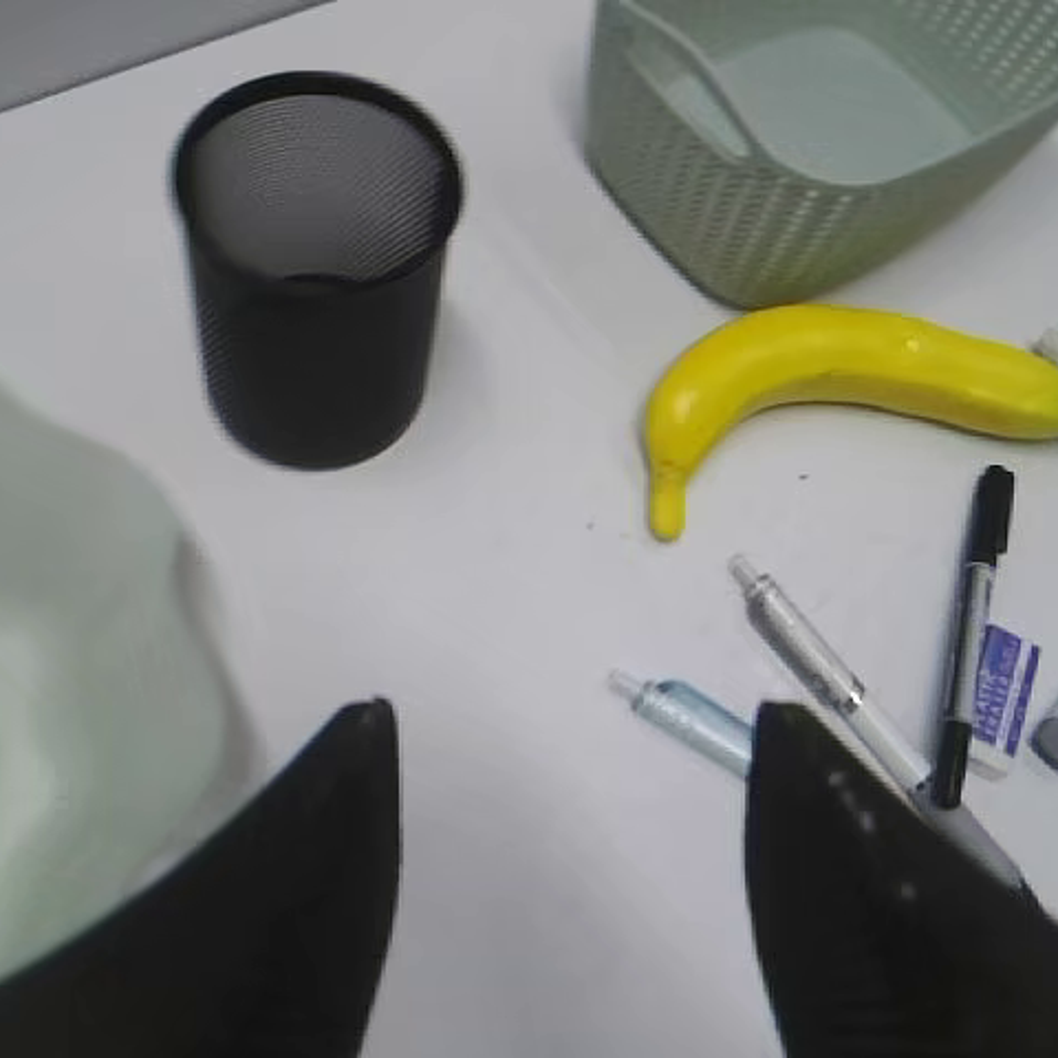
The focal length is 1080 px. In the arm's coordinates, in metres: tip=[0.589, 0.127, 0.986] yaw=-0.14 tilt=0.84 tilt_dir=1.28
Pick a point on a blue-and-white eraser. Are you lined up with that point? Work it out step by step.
Blue-and-white eraser: at (1006, 655)
Where the gripper would land, going straight down: (435, 946)
Offset right in the image: about 0.193 m
Offset up in the image: about 0.097 m
Image right, in the arm's axes = (cos(yaw), sin(yaw)) = (cos(-0.14), sin(-0.14)) = (0.990, -0.140)
Image up, in the arm's axes = (-sin(yaw), cos(yaw)) = (0.140, 0.990)
Move = offset right * image right + offset up * image up = 0.193 * (0.990, -0.140) + 0.097 * (0.140, 0.990) = (0.205, 0.069) m
New position = tip + move = (0.589, 0.127) + (0.205, 0.069) = (0.794, 0.196) m
Length of the move = sqrt(0.205^2 + 0.069^2) = 0.216 m
Lined up (within 0.02 m)? 0.216 >= 0.02, so no
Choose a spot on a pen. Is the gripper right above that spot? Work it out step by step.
Pen: at (986, 538)
Where the gripper would land, going straight down: (435, 946)
Offset right in the image: about 0.193 m
Offset up in the image: about 0.140 m
Image right, in the arm's axes = (cos(yaw), sin(yaw)) = (cos(-0.14), sin(-0.14)) = (0.990, -0.140)
Image up, in the arm's axes = (-sin(yaw), cos(yaw)) = (0.140, 0.990)
Move = offset right * image right + offset up * image up = 0.193 * (0.990, -0.140) + 0.140 * (0.140, 0.990) = (0.211, 0.112) m
New position = tip + move = (0.589, 0.127) + (0.211, 0.112) = (0.800, 0.239) m
Length of the move = sqrt(0.211^2 + 0.112^2) = 0.239 m
Lined up (within 0.02 m)? 0.239 >= 0.02, so no
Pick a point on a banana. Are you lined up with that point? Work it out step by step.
Banana: at (796, 353)
Where the gripper would land, going straight down: (435, 946)
Offset right in the image: about 0.121 m
Offset up in the image: about 0.203 m
Image right, in the arm's axes = (cos(yaw), sin(yaw)) = (cos(-0.14), sin(-0.14)) = (0.990, -0.140)
Image up, in the arm's axes = (-sin(yaw), cos(yaw)) = (0.140, 0.990)
Move = offset right * image right + offset up * image up = 0.121 * (0.990, -0.140) + 0.203 * (0.140, 0.990) = (0.148, 0.184) m
New position = tip + move = (0.589, 0.127) + (0.148, 0.184) = (0.737, 0.311) m
Length of the move = sqrt(0.148^2 + 0.184^2) = 0.236 m
Lined up (within 0.02 m)? 0.236 >= 0.02, so no
